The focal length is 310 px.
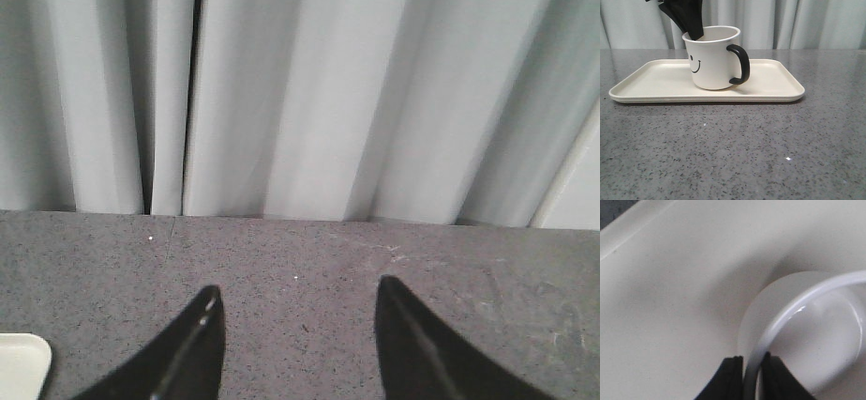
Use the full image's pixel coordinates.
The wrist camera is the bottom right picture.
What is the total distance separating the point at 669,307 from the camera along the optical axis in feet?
0.658

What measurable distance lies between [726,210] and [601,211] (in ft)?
0.259

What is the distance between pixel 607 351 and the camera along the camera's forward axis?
0.653ft

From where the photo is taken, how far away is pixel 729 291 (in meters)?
0.202

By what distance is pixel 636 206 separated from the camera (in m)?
0.192

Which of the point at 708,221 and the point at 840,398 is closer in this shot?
the point at 840,398

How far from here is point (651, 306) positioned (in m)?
0.200

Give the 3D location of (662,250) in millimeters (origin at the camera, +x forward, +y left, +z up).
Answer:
(201, 44, 31)

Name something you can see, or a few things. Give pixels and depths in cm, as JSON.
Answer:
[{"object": "plate", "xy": [644, 306], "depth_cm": 20.0}]

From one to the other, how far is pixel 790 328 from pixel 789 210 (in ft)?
0.255

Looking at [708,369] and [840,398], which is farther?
[708,369]

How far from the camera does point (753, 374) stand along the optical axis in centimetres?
10.5

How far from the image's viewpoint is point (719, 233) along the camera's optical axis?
203 mm

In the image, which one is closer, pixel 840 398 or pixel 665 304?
pixel 840 398

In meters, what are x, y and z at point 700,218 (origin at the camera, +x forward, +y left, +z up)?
(0.202, 0.021, 0.052)

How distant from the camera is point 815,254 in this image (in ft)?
0.668

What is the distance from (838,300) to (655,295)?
0.372 ft

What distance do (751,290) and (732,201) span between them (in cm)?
5.9
